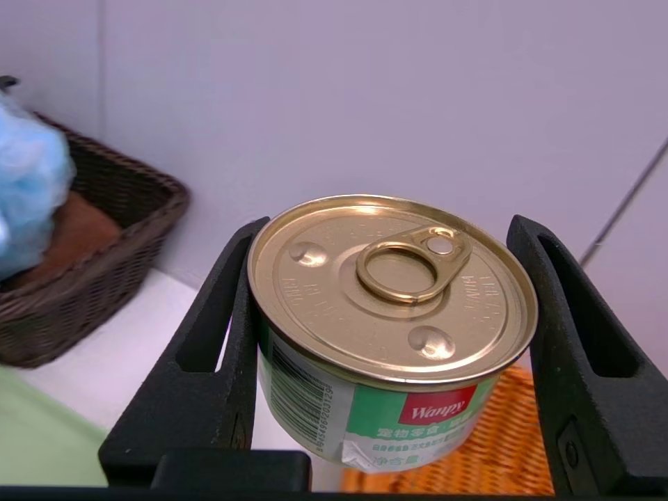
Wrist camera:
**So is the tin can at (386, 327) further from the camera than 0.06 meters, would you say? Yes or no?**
Yes

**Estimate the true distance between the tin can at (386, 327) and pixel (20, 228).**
0.306 meters

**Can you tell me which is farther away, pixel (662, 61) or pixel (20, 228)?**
Pixel (20, 228)

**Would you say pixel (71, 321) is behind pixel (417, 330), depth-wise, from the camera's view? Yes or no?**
Yes

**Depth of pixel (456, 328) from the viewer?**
0.089 meters

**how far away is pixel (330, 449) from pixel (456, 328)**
0.038 meters

